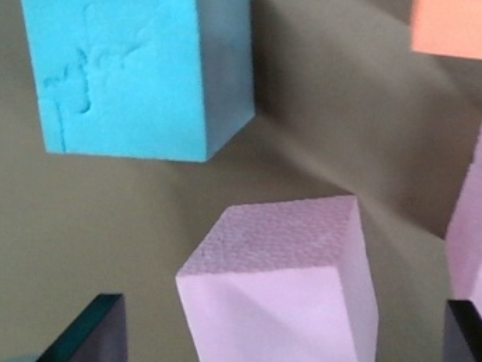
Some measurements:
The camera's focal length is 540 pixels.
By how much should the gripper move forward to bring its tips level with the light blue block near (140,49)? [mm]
~12 millimetres.
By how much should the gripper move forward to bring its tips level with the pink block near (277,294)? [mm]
~20 millimetres.
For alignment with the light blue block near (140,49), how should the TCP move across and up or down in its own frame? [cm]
Left: 4.6 centimetres, up: 8.4 centimetres.
